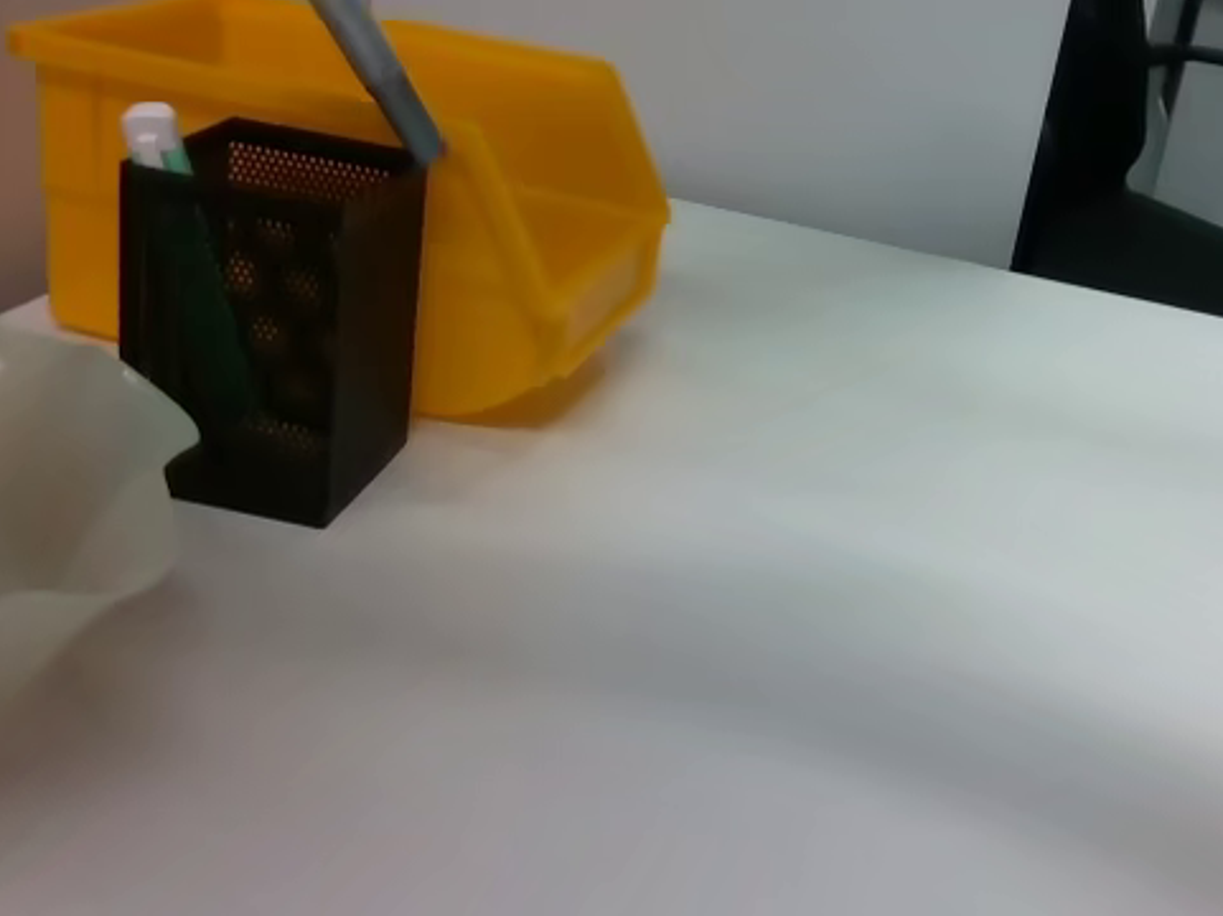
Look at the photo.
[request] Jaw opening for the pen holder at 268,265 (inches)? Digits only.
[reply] 3.7
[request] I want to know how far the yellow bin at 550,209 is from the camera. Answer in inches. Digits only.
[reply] 25.9
